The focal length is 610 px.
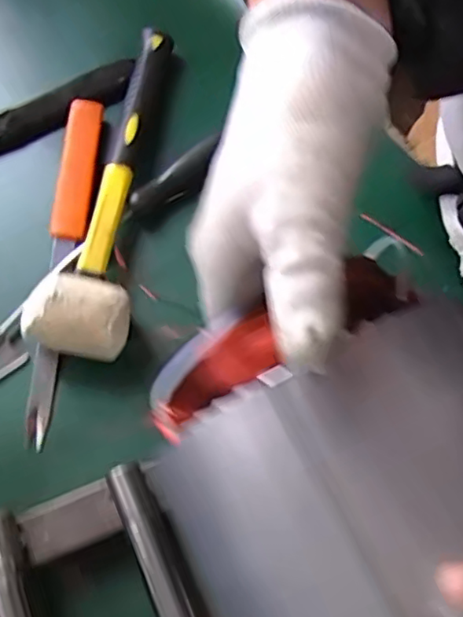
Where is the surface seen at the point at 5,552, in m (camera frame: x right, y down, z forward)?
(-0.131, 0.140, 0.352)

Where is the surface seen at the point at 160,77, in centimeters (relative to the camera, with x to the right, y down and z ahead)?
(-6.3, -20.4, 53.5)

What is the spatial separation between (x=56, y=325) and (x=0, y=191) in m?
0.18

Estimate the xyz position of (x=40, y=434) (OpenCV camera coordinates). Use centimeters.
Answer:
(-13.3, 8.7, 42.4)

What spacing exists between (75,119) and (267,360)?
0.34 m

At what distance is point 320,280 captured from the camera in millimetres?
191

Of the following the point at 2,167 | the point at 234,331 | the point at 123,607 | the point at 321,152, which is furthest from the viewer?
the point at 2,167

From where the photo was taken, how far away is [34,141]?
20.05 inches

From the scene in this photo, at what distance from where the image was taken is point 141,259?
1.581ft

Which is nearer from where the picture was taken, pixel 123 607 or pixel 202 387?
pixel 202 387

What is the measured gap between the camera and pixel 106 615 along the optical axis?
394mm

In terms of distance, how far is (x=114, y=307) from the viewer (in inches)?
16.12

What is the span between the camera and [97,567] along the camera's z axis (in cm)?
40.2

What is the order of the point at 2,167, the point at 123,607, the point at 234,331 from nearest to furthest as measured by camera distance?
the point at 234,331 → the point at 123,607 → the point at 2,167

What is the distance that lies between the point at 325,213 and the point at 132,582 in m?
0.31

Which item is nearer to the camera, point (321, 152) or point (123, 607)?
point (321, 152)

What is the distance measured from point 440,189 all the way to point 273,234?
0.26m

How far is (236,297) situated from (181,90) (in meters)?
0.39

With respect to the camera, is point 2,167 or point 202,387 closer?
point 202,387

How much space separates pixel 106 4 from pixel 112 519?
1.474 ft

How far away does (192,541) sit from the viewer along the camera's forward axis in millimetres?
367

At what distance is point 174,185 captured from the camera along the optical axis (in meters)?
0.48

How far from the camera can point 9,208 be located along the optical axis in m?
0.53
